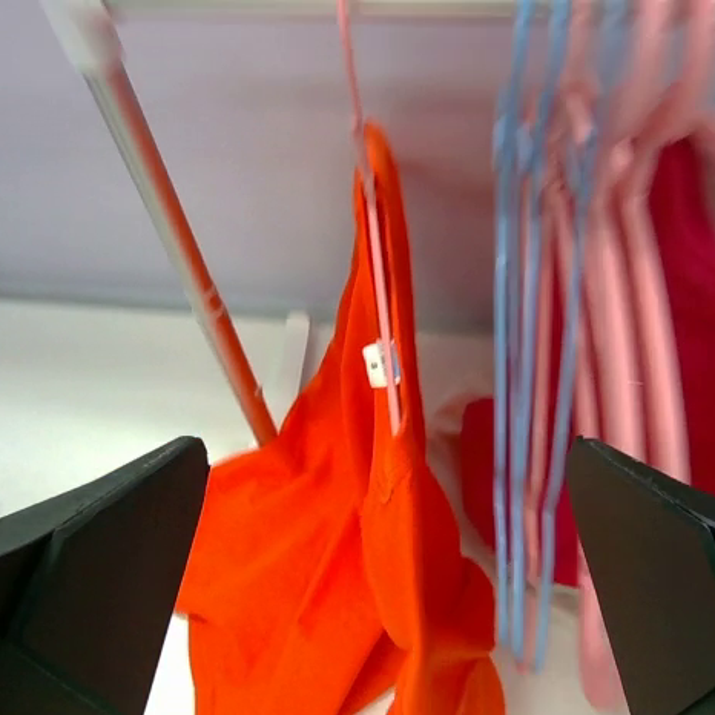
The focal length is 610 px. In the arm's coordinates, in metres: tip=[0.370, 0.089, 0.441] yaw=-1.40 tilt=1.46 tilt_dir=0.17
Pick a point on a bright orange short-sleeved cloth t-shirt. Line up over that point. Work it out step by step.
Bright orange short-sleeved cloth t-shirt: pixel (332, 591)
Going straight down, the gripper lands at: (431, 687)
Error right in the image ≈ -0.083 m
Error up in the image ≈ 0.071 m
Image right, in the arm's axes = (cos(yaw), sin(yaw)) = (cos(-1.40), sin(-1.40)) = (0.170, -0.985)
Image up, in the arm's axes = (-sin(yaw), cos(yaw)) = (0.985, 0.170)
Move = error right * image right + error up * image up = -0.083 * (0.170, -0.985) + 0.071 * (0.985, 0.170) = (0.056, 0.094) m
New position = tip + move = (0.370, 0.089) + (0.056, 0.094) = (0.426, 0.183) m
Length of the move = sqrt(0.056^2 + 0.094^2) = 0.109 m
Lined up already (within 0.02 m)? 0.109 >= 0.02, so no
